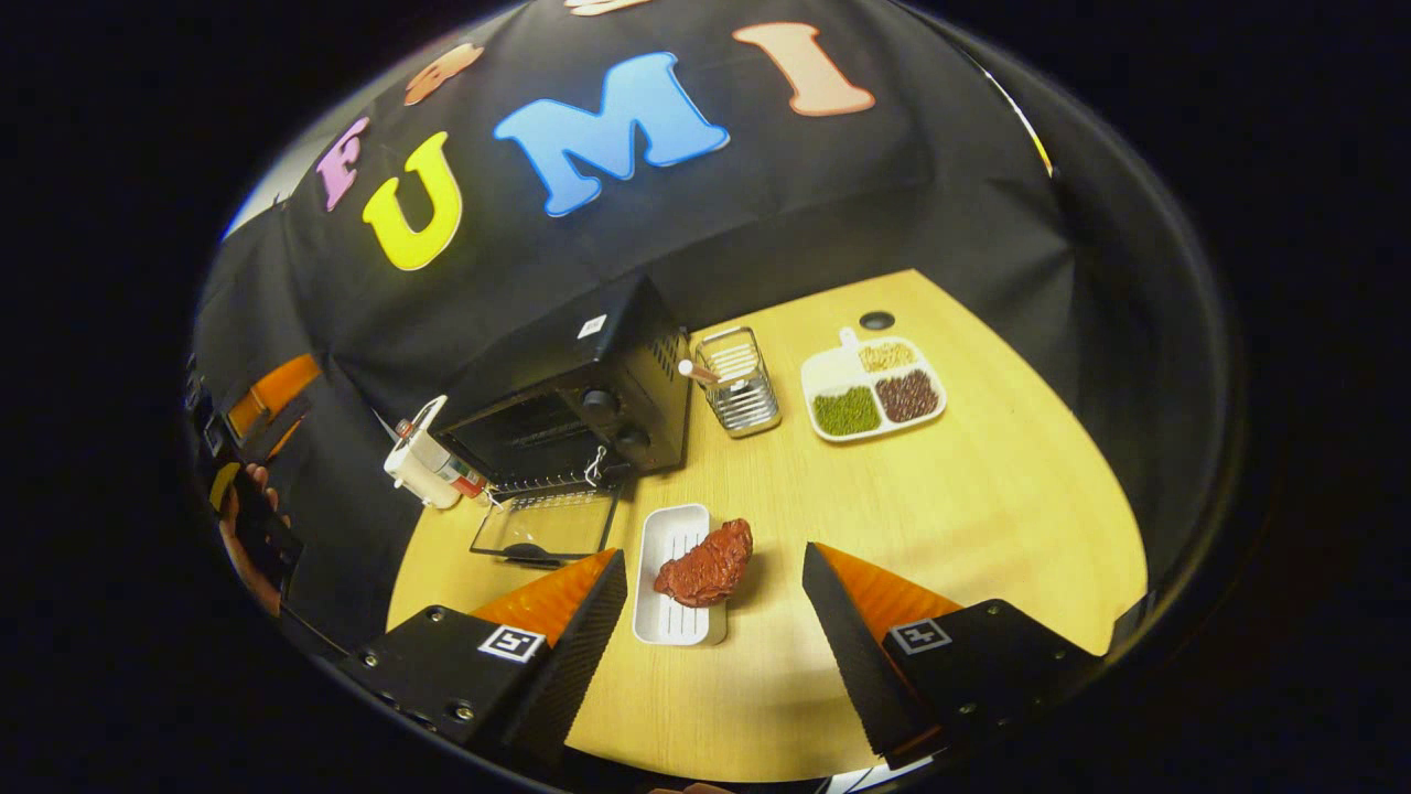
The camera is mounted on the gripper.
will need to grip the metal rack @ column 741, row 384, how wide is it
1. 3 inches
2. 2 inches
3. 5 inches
1.
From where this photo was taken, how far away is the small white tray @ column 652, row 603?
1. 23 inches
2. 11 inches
2.
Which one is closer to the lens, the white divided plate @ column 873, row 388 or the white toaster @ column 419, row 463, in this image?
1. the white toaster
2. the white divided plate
2.
